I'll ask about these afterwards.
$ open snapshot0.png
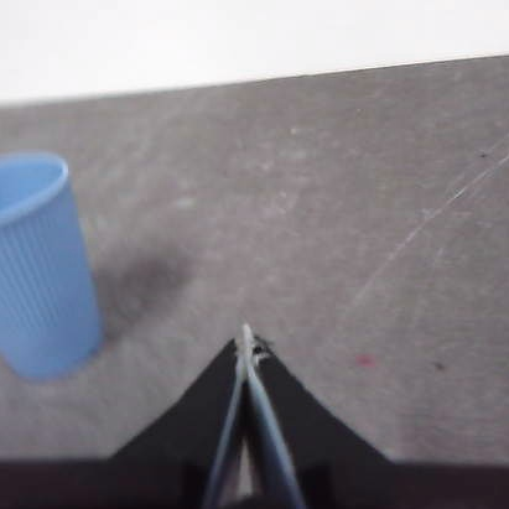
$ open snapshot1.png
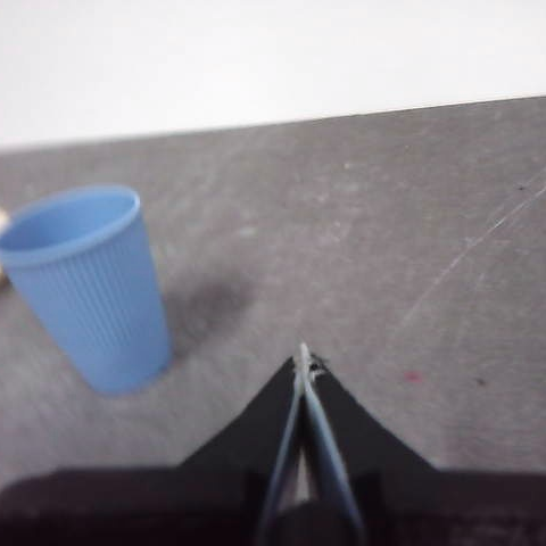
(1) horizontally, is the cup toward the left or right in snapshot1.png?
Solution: left
